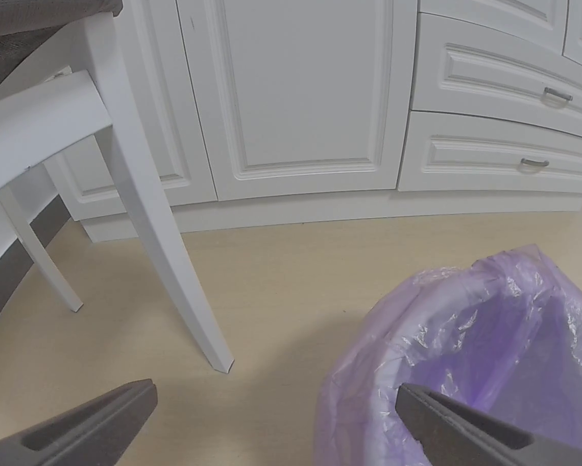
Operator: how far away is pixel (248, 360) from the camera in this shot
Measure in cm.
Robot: About 37.0 cm from the camera.
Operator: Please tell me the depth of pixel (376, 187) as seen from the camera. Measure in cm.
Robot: It's about 57.9 cm away.
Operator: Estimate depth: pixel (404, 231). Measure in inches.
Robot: The camera is 23.6 in from pixel (404, 231).
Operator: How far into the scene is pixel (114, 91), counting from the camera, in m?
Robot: Estimated at 0.135 m.
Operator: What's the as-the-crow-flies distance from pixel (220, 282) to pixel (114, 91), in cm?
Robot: Straight line: 41.1 cm.
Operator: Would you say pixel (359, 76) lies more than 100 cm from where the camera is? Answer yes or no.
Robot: no
